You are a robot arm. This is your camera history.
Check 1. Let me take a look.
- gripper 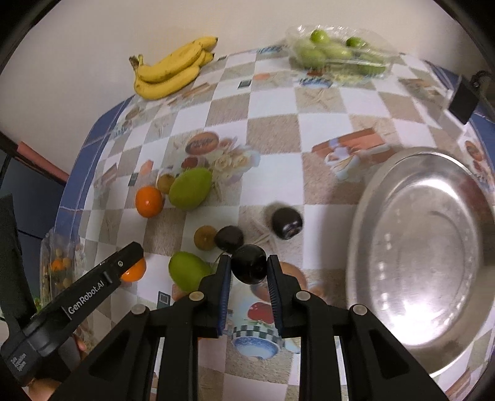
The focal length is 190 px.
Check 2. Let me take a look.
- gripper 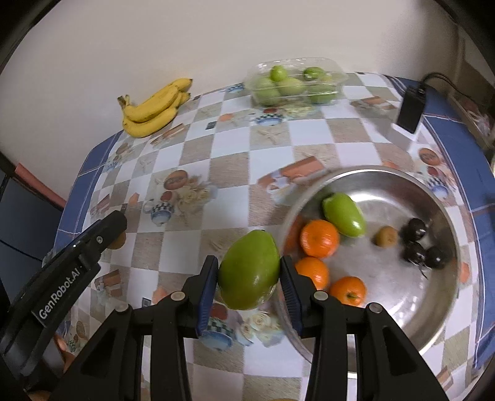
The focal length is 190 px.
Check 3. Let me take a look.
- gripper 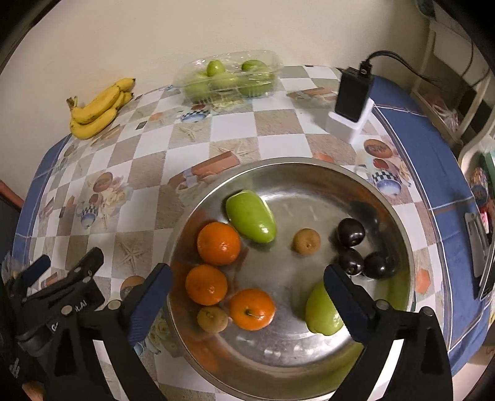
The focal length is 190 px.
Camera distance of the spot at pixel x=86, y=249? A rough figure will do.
21 centimeters
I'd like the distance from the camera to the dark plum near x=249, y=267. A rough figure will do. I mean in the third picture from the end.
11 centimeters
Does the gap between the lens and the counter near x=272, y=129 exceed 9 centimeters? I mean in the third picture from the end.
yes
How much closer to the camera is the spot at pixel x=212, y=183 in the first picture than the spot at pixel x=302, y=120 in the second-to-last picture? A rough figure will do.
7 centimeters
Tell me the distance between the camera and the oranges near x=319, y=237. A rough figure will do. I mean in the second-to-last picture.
18 centimeters
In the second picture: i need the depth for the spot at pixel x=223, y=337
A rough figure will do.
19 centimeters
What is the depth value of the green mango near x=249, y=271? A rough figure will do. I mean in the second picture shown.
10 centimeters
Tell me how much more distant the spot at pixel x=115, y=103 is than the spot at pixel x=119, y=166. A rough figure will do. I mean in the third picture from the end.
15 centimeters
